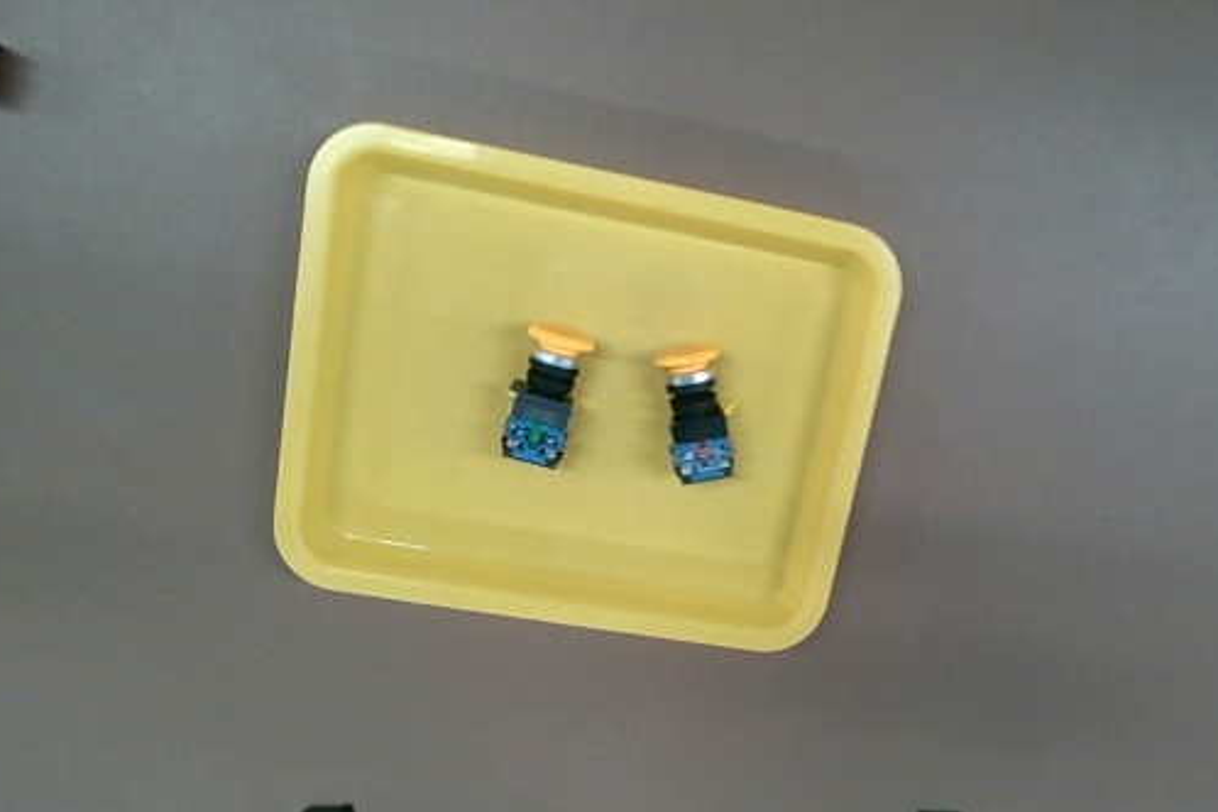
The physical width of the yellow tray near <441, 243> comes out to 331 mm.
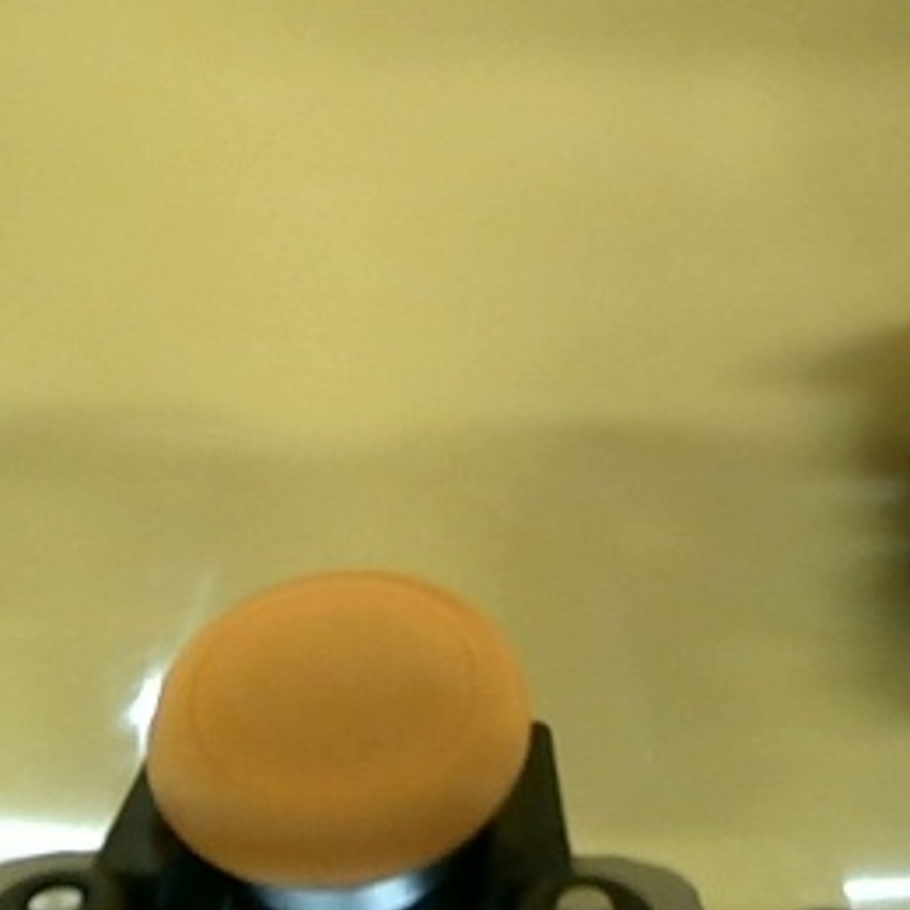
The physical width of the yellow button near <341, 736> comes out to 38 mm.
